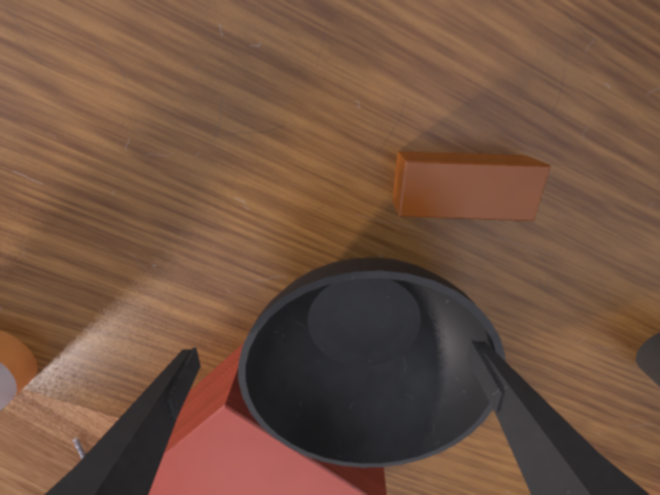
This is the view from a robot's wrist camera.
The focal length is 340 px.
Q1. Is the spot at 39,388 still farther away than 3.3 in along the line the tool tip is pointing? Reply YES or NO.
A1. NO

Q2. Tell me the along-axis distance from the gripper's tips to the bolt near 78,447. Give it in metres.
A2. About 0.052 m

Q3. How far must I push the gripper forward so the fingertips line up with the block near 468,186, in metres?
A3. About 0.023 m

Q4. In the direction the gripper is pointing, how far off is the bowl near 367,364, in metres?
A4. About 0.042 m

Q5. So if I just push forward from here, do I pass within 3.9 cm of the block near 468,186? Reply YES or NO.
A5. NO

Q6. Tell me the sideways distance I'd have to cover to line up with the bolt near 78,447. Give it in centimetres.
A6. Left by 17.4 cm

